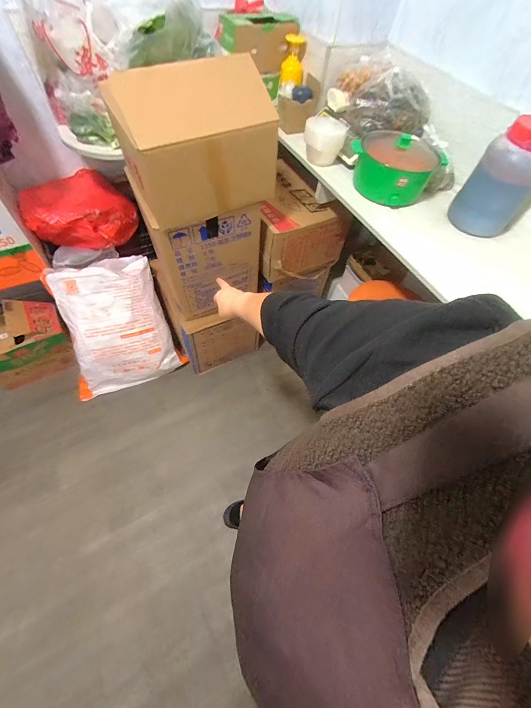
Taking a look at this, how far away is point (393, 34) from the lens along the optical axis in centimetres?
104.2

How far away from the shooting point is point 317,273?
137.7 centimetres

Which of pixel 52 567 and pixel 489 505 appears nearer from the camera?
pixel 489 505

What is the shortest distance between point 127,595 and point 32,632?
30.2 centimetres

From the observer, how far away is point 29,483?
1.275 metres

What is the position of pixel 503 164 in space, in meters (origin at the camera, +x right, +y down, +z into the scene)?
(0.612, -0.487, 0.747)

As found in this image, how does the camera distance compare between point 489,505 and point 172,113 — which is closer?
point 489,505

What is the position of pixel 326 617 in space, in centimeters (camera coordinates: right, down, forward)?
(4.2, 18.0, 19.9)

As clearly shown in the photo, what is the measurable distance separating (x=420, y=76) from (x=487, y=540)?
1.364m

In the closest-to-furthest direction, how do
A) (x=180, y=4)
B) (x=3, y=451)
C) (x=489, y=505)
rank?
(x=489, y=505) → (x=180, y=4) → (x=3, y=451)

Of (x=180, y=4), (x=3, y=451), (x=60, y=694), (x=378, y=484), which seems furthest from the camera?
(x=3, y=451)

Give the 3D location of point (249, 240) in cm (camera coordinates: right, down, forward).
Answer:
(-5.8, -42.4, 108.3)

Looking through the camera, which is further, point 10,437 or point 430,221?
point 10,437

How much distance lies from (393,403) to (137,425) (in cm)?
152.4

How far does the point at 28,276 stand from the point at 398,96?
1.516m

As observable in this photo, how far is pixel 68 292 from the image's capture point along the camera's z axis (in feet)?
3.833

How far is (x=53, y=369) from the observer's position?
147.3cm

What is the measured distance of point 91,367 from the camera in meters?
1.335

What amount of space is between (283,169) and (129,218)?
0.691 m

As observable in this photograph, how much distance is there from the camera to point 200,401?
152.0 cm

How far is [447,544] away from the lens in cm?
15.7

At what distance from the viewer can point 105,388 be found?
57.17 inches

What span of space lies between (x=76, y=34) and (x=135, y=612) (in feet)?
6.246
